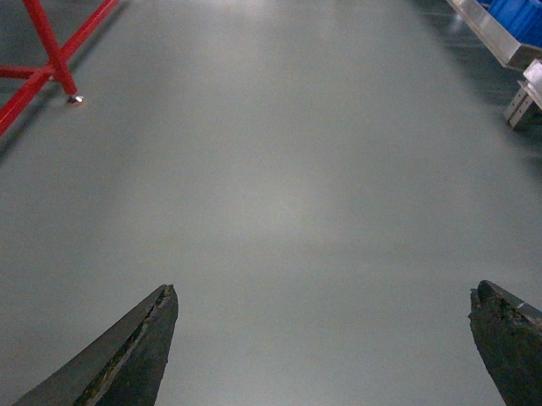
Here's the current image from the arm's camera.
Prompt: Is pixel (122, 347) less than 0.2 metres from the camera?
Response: Yes

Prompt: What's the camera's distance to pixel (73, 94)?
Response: 1.65 metres

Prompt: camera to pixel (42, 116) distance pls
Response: 1.56 metres

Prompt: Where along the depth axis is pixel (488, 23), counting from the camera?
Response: 1.73 metres

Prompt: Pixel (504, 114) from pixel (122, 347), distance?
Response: 2.13 metres

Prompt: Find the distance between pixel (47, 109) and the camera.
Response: 1.60 metres

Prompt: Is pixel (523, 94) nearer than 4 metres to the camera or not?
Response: Yes

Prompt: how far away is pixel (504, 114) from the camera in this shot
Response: 1.76 metres

